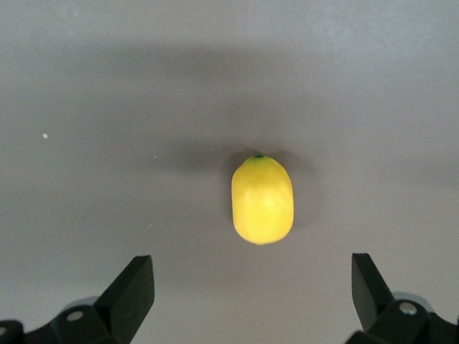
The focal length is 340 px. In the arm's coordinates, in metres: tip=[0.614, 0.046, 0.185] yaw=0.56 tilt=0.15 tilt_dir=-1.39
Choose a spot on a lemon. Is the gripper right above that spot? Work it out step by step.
Lemon: at (261, 185)
Going straight down, the gripper lands at: (272, 149)
Error right in the picture ≈ -0.007 m
Error up in the picture ≈ -0.019 m
Picture right, in the arm's axes = (cos(yaw), sin(yaw)) = (cos(0.56), sin(0.56)) = (0.847, 0.531)
Picture up, in the arm's axes = (-sin(yaw), cos(yaw)) = (-0.531, 0.847)
Move = error right × picture right + error up × picture up = -0.007 × (0.847, 0.531) + (-0.019) × (-0.531, 0.847) = (0.004, -0.020) m
Target = tip + move = (0.614, 0.046) + (0.004, -0.020) = (0.618, 0.026) m
Distance to move = √(0.004² + (-0.020)²) = 0.02040 m
Lined up (within 0.02 m)? 0.02040 ≥ 0.02, so no
